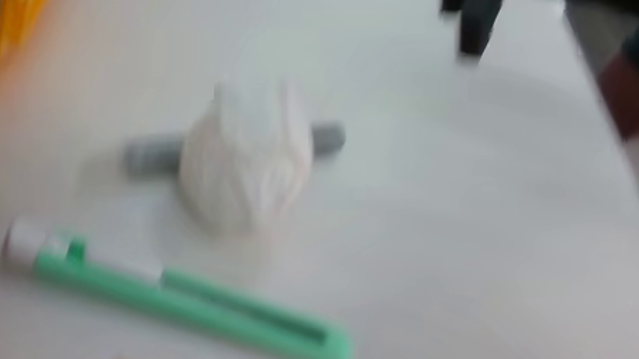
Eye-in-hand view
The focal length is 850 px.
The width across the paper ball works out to 0.051 m.
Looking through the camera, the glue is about 0.354 m away.
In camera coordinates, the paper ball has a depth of 0.317 m.
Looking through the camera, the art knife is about 0.301 m away.
